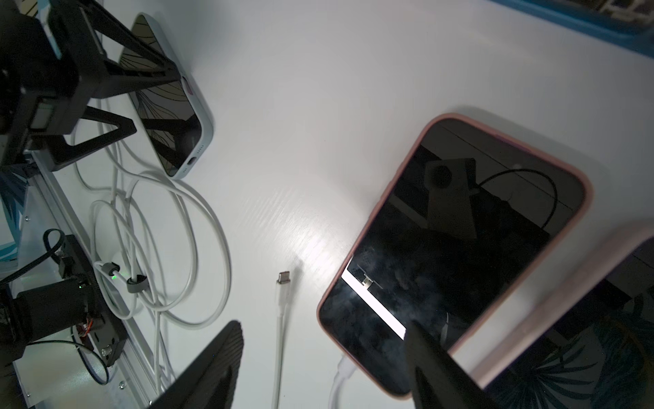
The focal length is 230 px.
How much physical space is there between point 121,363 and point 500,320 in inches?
17.99

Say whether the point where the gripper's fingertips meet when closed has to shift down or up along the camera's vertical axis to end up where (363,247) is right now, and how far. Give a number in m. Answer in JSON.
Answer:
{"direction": "up", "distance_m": 0.024}

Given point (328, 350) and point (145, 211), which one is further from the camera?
point (145, 211)

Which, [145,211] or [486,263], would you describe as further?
[145,211]

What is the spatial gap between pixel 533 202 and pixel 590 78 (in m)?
0.06

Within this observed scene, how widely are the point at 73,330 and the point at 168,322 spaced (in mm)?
284

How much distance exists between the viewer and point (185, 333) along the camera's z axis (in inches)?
9.91

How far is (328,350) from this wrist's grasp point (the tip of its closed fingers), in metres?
0.09

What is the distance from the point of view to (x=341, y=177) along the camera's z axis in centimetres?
15.5

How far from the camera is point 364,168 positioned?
0.15 m

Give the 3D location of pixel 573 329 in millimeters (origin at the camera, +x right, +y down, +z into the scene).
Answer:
(113, 53, 103)

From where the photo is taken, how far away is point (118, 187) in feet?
0.97

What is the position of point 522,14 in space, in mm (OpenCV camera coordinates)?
(94, -82, 108)

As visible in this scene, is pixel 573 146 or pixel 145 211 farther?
pixel 145 211

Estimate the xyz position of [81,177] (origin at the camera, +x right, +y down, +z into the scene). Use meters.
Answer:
(-0.359, -0.033, 0.343)

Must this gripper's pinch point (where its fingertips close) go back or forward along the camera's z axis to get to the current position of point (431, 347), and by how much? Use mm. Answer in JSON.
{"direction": "back", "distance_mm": 18}

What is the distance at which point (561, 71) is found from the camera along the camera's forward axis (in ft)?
0.34

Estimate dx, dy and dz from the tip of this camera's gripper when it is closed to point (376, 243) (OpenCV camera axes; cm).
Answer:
(3.3, -2.7, 4.3)

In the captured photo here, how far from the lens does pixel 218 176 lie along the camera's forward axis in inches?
8.20

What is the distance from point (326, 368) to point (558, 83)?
208 millimetres

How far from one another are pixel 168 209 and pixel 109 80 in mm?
132

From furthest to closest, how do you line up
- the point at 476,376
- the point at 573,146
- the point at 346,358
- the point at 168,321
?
the point at 168,321 → the point at 346,358 → the point at 476,376 → the point at 573,146

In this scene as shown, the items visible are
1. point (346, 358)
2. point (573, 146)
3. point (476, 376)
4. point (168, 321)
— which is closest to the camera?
point (573, 146)

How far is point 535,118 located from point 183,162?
25.3 centimetres

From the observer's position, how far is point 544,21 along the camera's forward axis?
104 millimetres

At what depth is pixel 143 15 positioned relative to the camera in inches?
8.80

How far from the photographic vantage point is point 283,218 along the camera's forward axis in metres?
0.18
